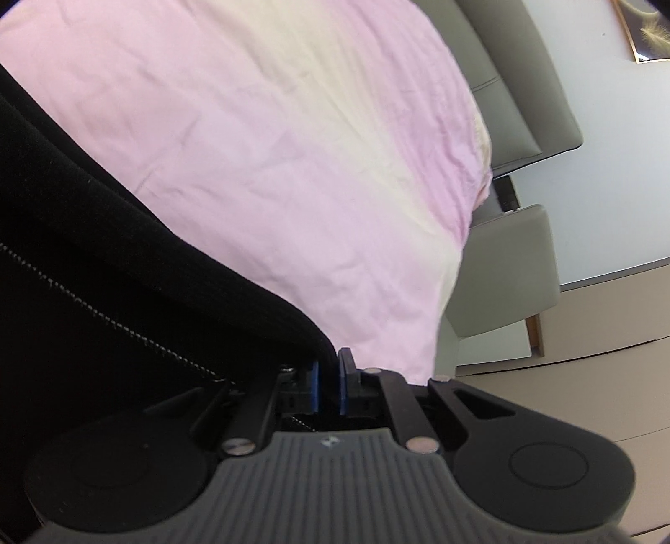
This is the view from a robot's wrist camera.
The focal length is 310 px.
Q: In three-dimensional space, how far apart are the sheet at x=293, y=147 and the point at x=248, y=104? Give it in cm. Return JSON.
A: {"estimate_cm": 6.0}
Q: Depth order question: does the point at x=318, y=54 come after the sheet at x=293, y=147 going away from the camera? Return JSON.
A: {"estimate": true}
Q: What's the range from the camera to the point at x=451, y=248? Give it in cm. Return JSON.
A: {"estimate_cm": 56.4}
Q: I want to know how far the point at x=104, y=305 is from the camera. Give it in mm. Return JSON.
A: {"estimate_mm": 119}
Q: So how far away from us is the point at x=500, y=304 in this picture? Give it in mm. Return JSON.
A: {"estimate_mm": 897}
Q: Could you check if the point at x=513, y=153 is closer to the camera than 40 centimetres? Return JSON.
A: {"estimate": false}
